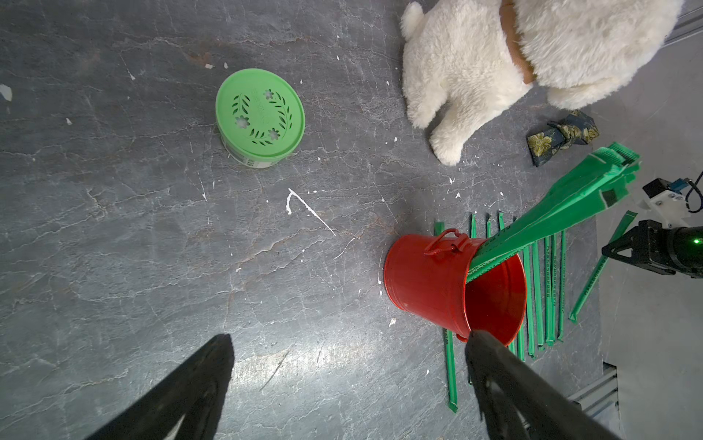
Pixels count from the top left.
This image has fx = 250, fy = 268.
Q: Swiping the fluffy white toy dog away from the gripper: left or right, from the camera's view?
A: right
Q: As the camera sees it, are both 'the gripper isn't right of the fluffy white toy dog' and 'the fluffy white toy dog isn't left of the gripper' true?
A: yes
